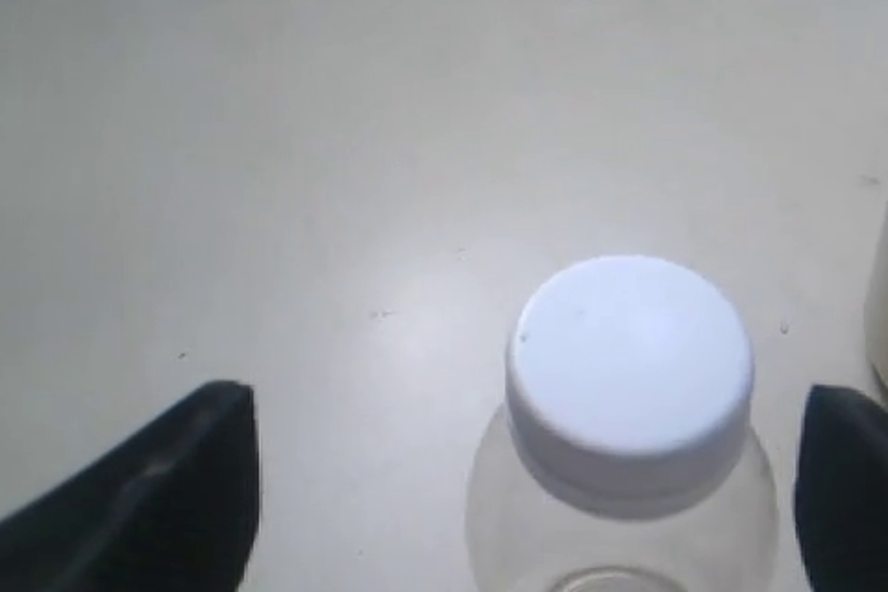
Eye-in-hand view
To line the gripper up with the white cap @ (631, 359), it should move 15 millimetres right and 4 millimetres up.
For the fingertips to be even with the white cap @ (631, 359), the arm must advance 16 millimetres.
